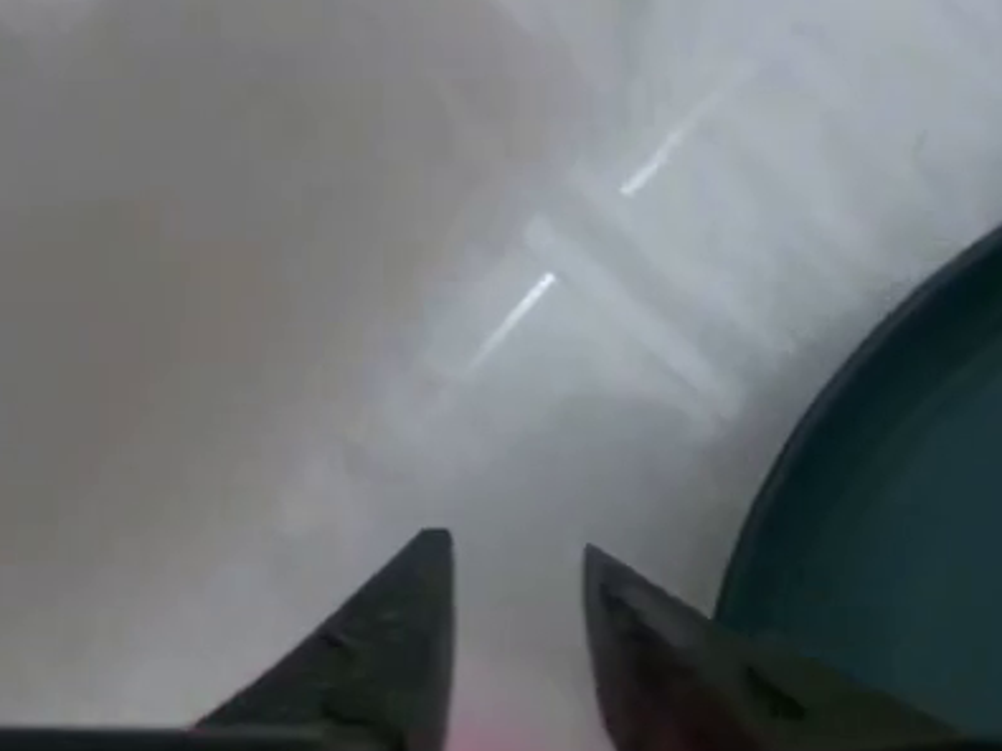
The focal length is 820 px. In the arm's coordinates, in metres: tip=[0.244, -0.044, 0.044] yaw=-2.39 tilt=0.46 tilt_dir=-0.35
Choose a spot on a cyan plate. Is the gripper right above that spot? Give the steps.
Cyan plate: at (982, 541)
Where the gripper would land: (542, 524)
Error right in the image ≈ 0.078 m
Error up in the image ≈ -0.002 m
Image right, in the arm's axes = (cos(yaw), sin(yaw)) = (cos(-2.39), sin(-2.39)) = (-0.731, -0.683)
Image up, in the arm's axes = (-sin(yaw), cos(yaw)) = (0.683, -0.731)
Move = error right × image right + error up × image up = 0.078 × (-0.731, -0.683) + (-0.002) × (0.683, -0.731) = (-0.058, -0.052) m
New position = tip + move = (0.244, -0.044) + (-0.058, -0.052) = (0.186, -0.096) m
Length of the move = √((-0.058)² + (-0.052)²) = 0.078 m
Lined up (within 0.02 m)? 0.078 ≥ 0.02, so no
